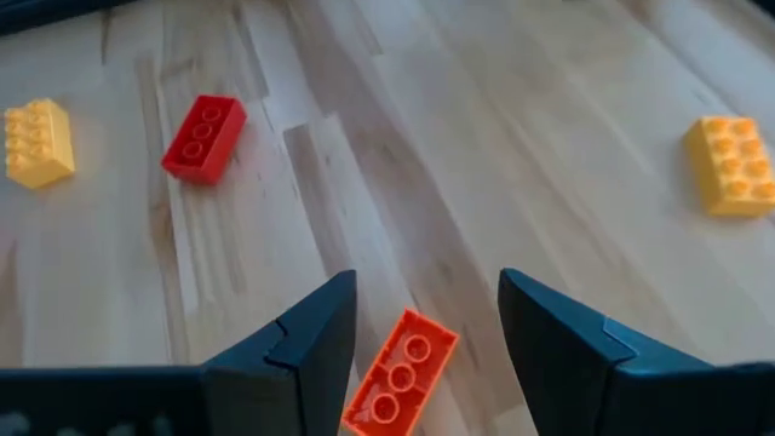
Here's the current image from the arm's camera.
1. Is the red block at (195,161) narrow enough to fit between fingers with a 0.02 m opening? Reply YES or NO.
NO
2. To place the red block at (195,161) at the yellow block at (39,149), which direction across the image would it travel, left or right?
left
